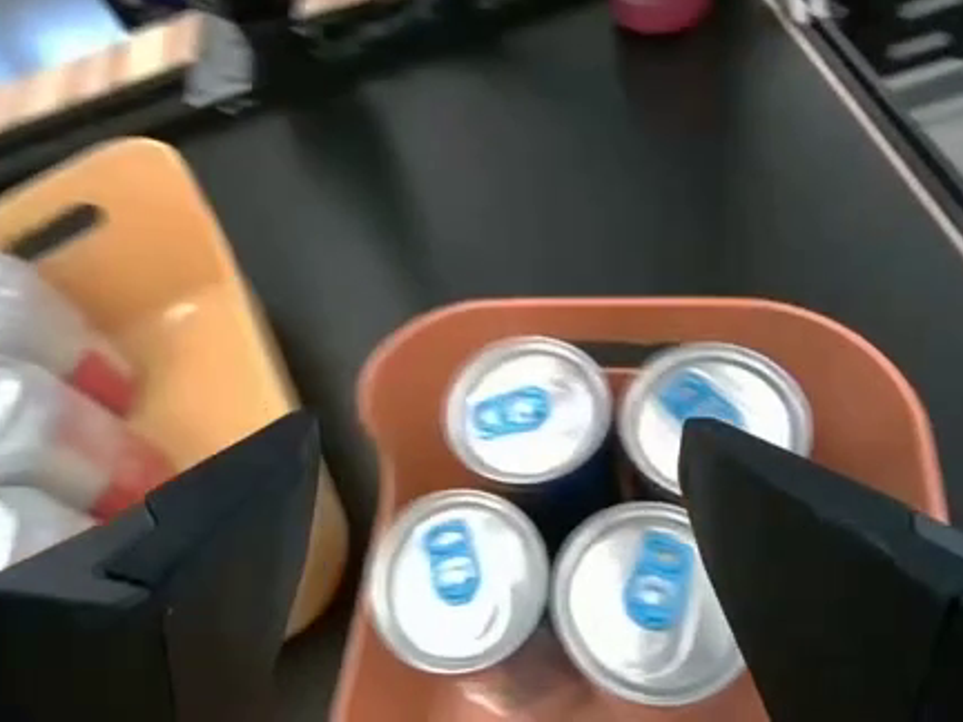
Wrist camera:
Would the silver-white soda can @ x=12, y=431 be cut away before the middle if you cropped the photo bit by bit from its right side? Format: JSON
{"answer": "no"}

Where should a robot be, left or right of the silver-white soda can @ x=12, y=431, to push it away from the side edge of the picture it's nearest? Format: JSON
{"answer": "left"}

